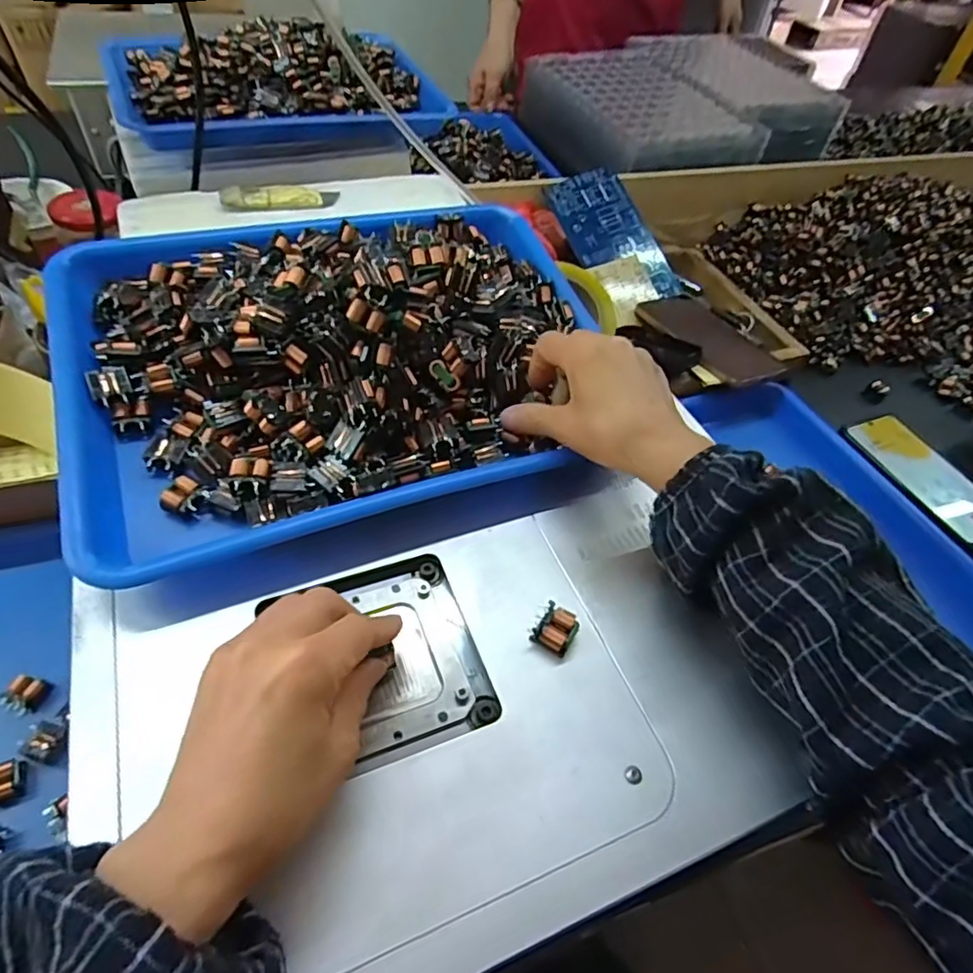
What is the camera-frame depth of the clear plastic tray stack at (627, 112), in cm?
96.5
